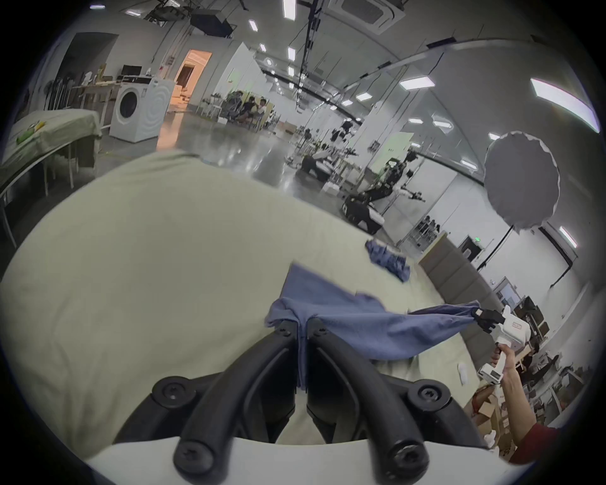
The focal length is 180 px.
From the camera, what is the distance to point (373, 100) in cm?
517.9

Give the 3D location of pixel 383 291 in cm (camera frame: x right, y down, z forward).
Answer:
(32.2, 19.6, 66.1)

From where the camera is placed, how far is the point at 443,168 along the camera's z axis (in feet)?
7.657

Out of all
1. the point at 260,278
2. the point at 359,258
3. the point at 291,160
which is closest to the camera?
the point at 260,278

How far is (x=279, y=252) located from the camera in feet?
1.709

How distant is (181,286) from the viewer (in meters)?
0.280

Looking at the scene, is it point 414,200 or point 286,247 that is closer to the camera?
point 286,247

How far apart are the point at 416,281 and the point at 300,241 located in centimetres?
84.8

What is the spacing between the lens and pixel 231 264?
0.391 metres

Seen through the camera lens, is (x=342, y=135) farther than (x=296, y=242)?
Yes

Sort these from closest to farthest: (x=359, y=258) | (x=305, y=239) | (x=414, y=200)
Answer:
(x=305, y=239)
(x=359, y=258)
(x=414, y=200)

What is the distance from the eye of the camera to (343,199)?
3.729 metres

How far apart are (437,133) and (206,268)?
9.810 meters

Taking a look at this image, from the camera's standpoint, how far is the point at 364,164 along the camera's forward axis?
18.020ft

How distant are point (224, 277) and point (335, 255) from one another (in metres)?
0.445

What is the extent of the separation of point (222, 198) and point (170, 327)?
47.7 cm

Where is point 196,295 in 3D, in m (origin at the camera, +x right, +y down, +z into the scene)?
(-0.198, 0.097, 0.287)

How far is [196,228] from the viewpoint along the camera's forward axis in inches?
16.21

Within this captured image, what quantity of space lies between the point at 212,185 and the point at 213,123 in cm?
510.2

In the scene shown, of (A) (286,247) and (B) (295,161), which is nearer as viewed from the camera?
(A) (286,247)

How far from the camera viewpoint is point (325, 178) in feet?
12.712

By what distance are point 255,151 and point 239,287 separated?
152.07 inches

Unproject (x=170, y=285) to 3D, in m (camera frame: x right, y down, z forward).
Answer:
(-0.246, 0.079, 0.268)
